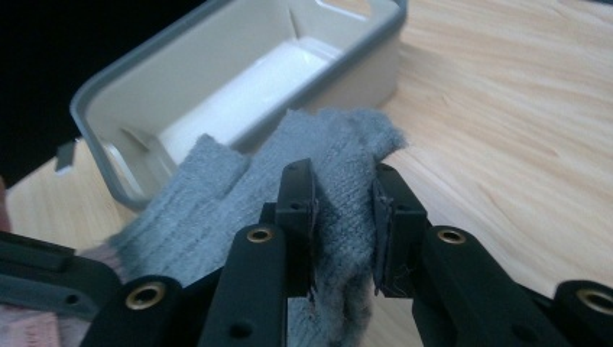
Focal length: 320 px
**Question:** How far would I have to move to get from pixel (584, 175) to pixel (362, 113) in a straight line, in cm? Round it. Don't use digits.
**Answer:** Twenty centimetres.

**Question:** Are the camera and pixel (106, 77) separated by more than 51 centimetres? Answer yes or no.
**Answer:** No.

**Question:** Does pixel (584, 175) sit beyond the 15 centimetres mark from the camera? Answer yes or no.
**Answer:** Yes.

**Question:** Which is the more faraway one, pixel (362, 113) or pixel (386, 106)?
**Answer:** Pixel (386, 106).

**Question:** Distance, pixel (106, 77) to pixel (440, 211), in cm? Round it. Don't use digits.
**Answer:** Thirty-two centimetres.

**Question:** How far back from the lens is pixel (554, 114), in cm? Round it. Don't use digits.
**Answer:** Twenty-five centimetres.

